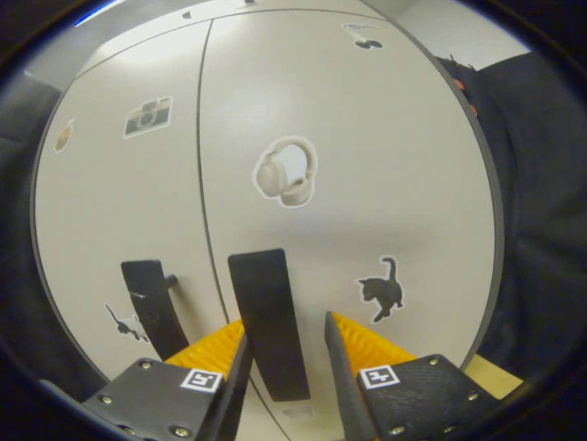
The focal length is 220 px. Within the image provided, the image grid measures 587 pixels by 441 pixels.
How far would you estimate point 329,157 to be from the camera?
0.510ft

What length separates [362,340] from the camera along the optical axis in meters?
0.106

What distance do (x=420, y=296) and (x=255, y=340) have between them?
5.66 inches

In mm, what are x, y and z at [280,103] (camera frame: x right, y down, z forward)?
(-10, -107, 153)

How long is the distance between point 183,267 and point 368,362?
142 mm

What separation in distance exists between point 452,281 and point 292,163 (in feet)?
0.628

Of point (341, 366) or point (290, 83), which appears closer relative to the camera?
point (341, 366)

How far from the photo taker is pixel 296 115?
154mm

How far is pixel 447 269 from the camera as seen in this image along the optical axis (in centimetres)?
16.2

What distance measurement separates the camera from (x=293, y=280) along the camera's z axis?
15.2 centimetres

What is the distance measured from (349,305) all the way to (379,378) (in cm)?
9.6

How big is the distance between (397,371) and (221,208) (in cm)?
15.1

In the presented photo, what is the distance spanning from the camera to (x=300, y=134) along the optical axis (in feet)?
0.505

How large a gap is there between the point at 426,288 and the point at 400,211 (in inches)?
3.27

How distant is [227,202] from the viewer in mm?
150

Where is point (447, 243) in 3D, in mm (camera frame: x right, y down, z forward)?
(139, 23, 162)

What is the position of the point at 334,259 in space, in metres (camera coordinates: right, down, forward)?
(0.030, 0.032, 0.155)

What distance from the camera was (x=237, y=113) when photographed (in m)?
0.151

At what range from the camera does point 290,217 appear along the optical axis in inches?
6.03

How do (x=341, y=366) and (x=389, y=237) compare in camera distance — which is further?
(x=389, y=237)

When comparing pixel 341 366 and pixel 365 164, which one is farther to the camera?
pixel 365 164
